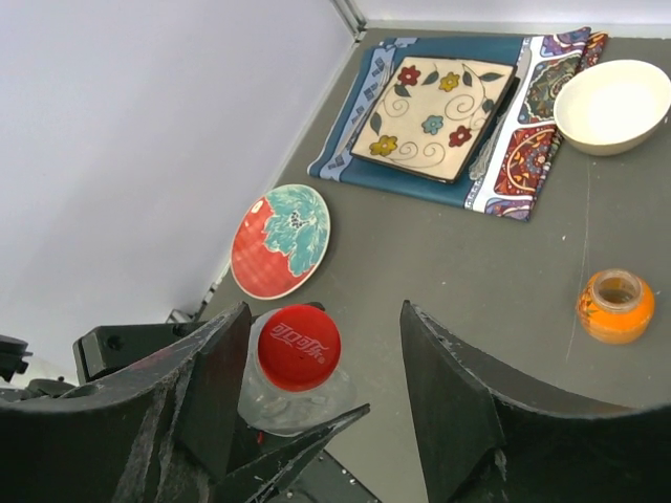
Input: Would shifting the gripper to the right, as the camera sees it, shrink its sideways misalignment with the short orange bottle @ (615, 303)?
Output: Yes.
Input: If this shot were printed on clear film and looked at from the front, would the red cap @ (299, 340) appear on the right or left of the short orange bottle @ (615, 303)?
Output: Left.
